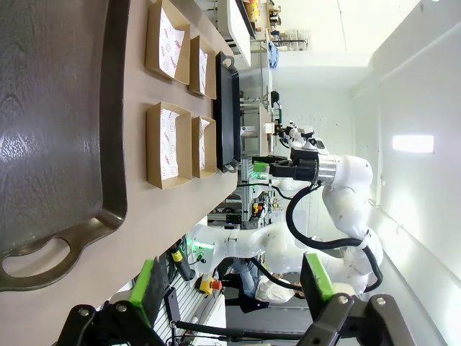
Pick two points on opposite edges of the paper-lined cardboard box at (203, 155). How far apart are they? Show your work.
Actual size ≈ 15.5 cm
Endpoints: (203, 116), (204, 177)
Size in pixels = √((204 - 203)² + (177 - 116)²) = 61 px
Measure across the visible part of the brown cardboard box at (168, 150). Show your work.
Actual size ≈ 15.8 cm
Endpoints: (168, 103), (169, 187)
Size in pixels = √((169 - 168)² + (187 - 103)²) = 84 px
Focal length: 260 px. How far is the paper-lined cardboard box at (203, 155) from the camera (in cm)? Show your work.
Distance from the camera = focal length × actual size / size in pixels = 260 × 15.5 / 61 = 66.1 cm
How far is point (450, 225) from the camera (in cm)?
178.7
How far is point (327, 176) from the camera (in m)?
0.659
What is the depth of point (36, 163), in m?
0.202
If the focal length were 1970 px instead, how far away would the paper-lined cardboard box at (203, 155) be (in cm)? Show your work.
Distance from the camera = focal length × actual size / size in pixels = 1970 × 15.5 / 61 = 500.6 cm
